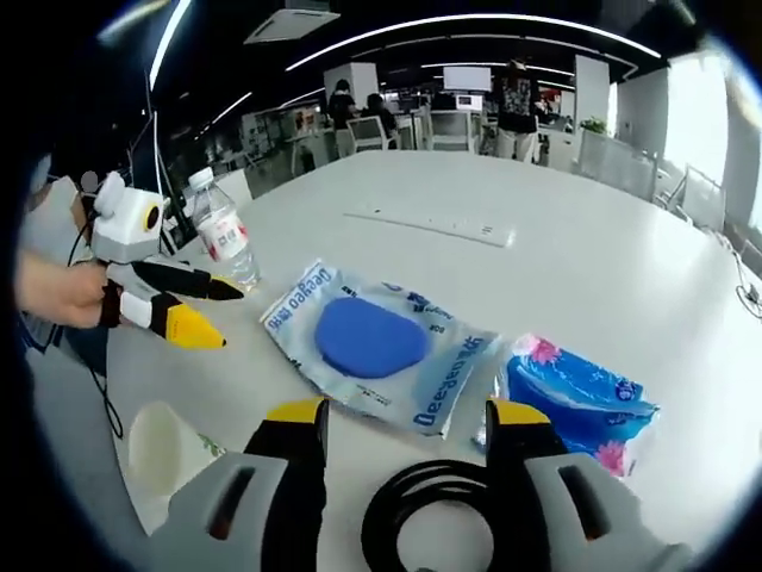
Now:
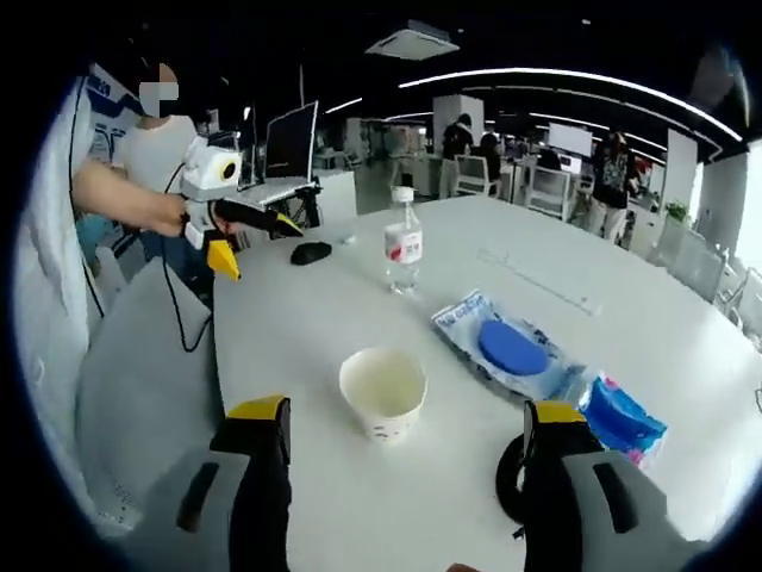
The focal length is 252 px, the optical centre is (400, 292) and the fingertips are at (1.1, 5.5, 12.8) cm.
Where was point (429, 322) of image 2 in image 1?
[259, 327]
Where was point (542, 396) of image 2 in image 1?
[414, 410]
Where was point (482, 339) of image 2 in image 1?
[319, 333]
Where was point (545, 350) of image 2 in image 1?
[424, 323]
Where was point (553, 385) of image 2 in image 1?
[438, 381]
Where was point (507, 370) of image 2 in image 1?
[355, 374]
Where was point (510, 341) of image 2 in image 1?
[362, 325]
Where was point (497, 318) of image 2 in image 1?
[348, 294]
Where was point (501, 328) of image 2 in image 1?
[352, 307]
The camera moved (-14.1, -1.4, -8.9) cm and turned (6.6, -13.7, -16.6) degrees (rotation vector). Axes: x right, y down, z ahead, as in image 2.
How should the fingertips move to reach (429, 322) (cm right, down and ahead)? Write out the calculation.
Match in image 1: (259, 327)
Lens distortion: too large to triangulate
Depth ≈ 36.9 cm
Right of the camera = (x − centre x) × depth / focal length = (429 − 400) × 36.9 / 252 = 4.2 cm
Down from the camera = (y − centre y) × depth / focal length = (322 − 292) × 36.9 / 252 = 4.4 cm
Offset = (right, down, depth) − fingertips = (4.2, 4.4, 36.9) − (1.1, 5.5, 12.8) = (3.1, -1.1, 24.1) cm
Between the fingers? no
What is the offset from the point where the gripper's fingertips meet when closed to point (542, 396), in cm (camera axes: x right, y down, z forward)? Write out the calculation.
Match in image 1: (414, 410)
Lens distortion: too large to triangulate
Depth ≈ 23.3 cm
Right of the camera ≈ 16.0 cm
Down from the camera ≈ 11.7 cm
Offset = (right, down, depth) − fingertips = (16.0, 11.7, 23.3) − (1.1, 5.5, 12.8) = (14.9, 6.2, 10.5) cm
Between the fingers? no
